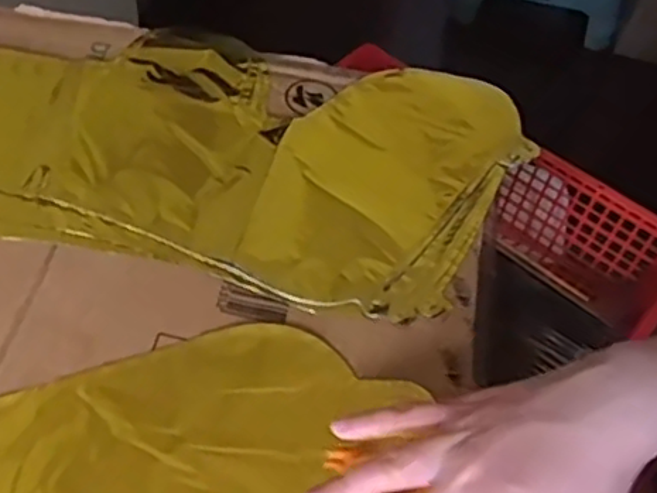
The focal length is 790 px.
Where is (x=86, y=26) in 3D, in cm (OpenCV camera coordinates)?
(-18.1, -16.5, 57.8)

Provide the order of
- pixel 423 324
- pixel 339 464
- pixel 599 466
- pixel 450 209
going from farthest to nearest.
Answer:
pixel 450 209
pixel 423 324
pixel 339 464
pixel 599 466

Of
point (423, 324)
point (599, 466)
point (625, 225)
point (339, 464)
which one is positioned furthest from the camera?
point (625, 225)

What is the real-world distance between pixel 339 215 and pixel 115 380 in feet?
0.559

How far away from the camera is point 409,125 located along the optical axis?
54.4 cm

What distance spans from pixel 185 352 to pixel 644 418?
22.6cm

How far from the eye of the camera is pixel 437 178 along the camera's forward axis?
523 millimetres

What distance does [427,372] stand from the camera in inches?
17.33

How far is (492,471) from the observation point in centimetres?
35.3

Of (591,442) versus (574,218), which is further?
(574,218)

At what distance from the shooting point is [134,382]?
41.5 centimetres

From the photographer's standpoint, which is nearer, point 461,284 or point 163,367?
point 163,367

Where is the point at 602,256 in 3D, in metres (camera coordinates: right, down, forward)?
(0.323, 0.010, 0.958)

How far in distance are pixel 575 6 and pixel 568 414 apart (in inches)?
70.44

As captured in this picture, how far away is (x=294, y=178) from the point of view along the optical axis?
1.670 feet

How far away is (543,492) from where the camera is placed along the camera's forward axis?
342 mm

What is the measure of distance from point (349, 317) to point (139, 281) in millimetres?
121

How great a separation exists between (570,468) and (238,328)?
185 millimetres

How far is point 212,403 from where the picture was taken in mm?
416

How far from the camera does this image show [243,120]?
52.9 cm

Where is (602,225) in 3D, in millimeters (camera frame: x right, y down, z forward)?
(315, -26, 932)

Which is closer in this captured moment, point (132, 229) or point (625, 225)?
point (132, 229)

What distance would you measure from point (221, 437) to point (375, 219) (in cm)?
16.6
